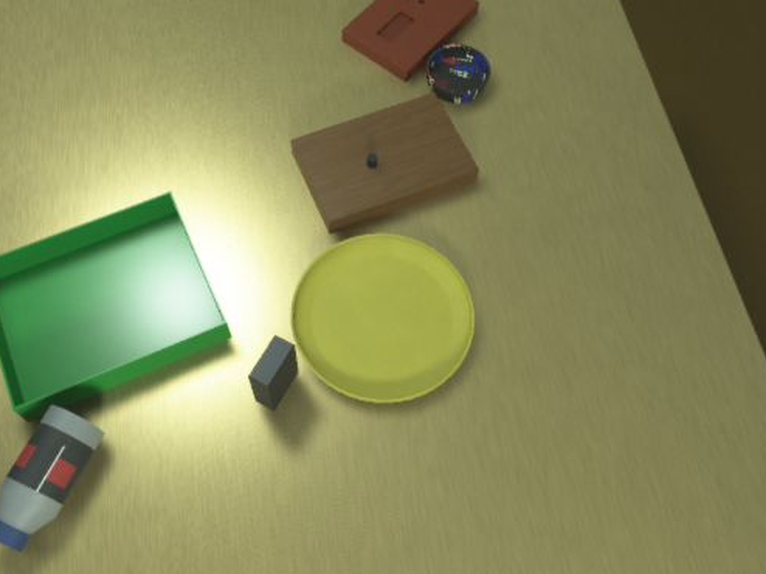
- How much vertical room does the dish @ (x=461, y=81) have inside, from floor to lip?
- 1.4 cm
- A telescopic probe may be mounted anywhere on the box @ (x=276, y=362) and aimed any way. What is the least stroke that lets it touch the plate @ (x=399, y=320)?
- 0.7 cm
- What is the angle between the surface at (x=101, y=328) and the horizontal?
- 0 degrees
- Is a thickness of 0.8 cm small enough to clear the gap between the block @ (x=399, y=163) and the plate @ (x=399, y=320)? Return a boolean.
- true
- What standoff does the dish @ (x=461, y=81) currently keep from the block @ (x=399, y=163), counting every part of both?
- 0.9 cm
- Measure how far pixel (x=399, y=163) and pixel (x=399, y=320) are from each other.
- 15.0 cm
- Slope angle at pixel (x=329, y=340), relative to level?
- 0 degrees
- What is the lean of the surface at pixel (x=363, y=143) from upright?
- 90 degrees
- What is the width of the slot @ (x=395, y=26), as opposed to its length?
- 1.9 cm
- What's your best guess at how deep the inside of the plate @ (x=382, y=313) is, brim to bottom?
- 0.9 cm
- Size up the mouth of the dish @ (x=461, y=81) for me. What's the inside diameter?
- 5.8 cm
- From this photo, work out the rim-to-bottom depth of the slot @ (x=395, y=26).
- 0.5 cm
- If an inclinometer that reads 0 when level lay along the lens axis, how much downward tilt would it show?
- 64 degrees
